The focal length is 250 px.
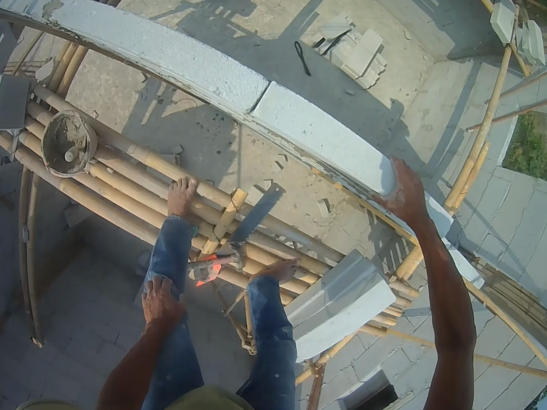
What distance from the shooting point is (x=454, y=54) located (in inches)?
84.02

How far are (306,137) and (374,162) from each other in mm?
153

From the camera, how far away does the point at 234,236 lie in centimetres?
99.9

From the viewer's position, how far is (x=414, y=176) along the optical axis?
442 millimetres

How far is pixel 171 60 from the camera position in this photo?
14.24 inches

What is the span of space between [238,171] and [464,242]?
7.341 ft

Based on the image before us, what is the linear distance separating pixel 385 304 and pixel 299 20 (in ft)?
9.706

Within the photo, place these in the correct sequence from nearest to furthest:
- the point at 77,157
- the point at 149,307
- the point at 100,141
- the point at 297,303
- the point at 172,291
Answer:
1. the point at 149,307
2. the point at 172,291
3. the point at 77,157
4. the point at 100,141
5. the point at 297,303

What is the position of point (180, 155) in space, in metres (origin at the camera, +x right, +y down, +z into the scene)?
(-0.979, -0.525, 2.445)

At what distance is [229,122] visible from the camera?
249.1 centimetres

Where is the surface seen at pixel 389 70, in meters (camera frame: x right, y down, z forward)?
(1.482, -1.735, 2.572)

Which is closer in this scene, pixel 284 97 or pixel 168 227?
pixel 284 97

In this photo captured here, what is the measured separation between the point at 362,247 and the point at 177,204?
1881 mm

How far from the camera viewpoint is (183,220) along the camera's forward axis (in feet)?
2.880

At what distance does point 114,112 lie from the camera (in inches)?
85.67

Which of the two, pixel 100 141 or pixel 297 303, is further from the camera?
pixel 297 303

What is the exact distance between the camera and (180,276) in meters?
0.696

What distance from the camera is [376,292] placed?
3.067ft

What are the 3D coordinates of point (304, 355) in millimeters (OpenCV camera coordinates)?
(148, 731, 1030)

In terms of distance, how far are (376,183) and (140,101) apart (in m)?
2.579

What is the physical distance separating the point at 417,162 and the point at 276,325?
2209 mm

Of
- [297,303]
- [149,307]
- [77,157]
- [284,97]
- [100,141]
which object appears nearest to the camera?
[284,97]

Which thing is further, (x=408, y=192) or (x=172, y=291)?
(x=172, y=291)
